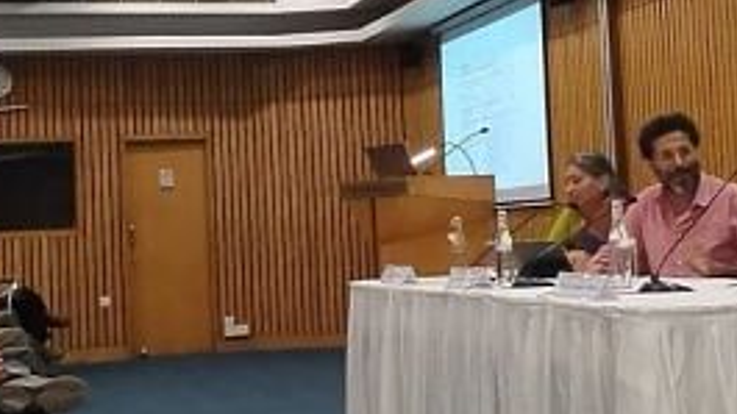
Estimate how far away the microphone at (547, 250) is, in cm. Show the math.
Edges: (569, 204), (518, 280)
True span across the line of sight ≈ 28.1 cm
Span in pixels = √((569 − 518)² + (280 − 204)²) = 92 px
Focal length ≈ 1410 px
Distance = focal length × true span / span in pixels = 1410 × 28.1 / 92 = 430.7 cm
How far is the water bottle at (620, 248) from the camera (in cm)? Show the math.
Edges: (621, 200), (616, 285)
True span across the line of sight ≈ 21.4 cm
Span in pixels = √((621 − 616)² + (285 − 200)²) = 85 px
Distance = focal length × true span / span in pixels = 1410 × 21.4 / 85 = 355.0 cm
